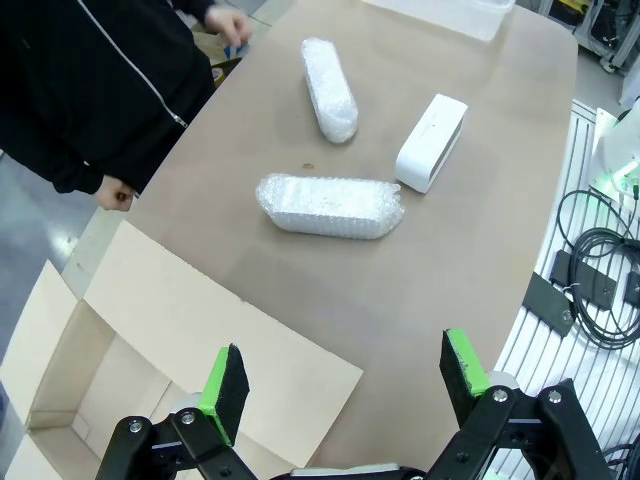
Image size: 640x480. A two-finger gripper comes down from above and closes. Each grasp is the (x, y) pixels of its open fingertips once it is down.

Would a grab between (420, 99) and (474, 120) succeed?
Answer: No

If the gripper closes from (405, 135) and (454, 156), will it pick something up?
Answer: Yes

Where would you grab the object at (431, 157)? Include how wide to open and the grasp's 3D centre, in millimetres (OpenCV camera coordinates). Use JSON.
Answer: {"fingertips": [[404, 129], [460, 153]], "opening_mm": 85, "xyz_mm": [155, -142, 468]}

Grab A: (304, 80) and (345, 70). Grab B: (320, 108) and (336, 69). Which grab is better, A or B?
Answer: A

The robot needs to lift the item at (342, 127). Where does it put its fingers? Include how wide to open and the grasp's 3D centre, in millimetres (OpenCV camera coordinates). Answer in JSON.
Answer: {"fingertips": [[305, 89], [350, 78]], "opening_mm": 72, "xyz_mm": [13, -244, 515]}

